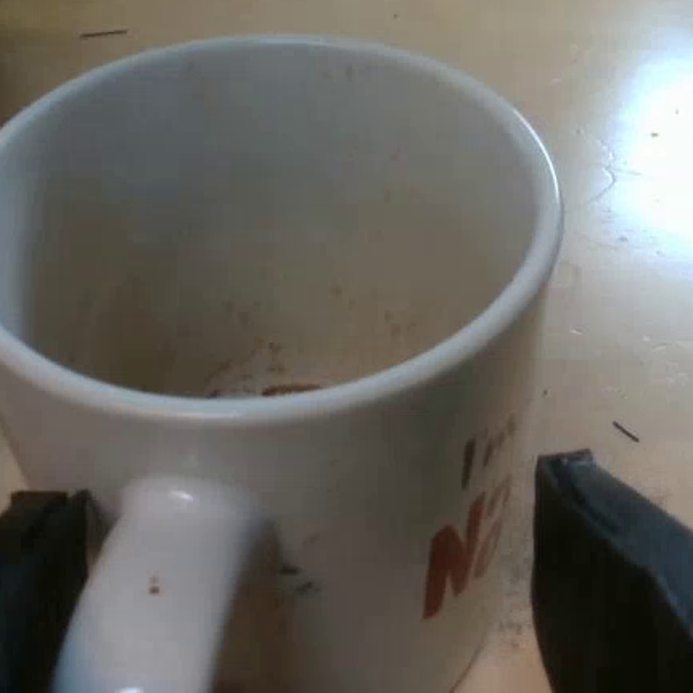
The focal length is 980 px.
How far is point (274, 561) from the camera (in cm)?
11.9
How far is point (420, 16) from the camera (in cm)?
36.3
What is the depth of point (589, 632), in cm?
10.2
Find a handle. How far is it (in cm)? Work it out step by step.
Pixel: (150, 616)
Edges: (91, 571), (225, 618)
Apparent span = √((225 − 91)² + (618 − 571)²) = 142 px
Physical span ≈ 1.6 cm
Depth = focal length × physical span / apparent span = 980 × 1.6 / 142 = 11.0 cm
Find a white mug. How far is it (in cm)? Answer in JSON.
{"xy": [222, 222], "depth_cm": 18.2}
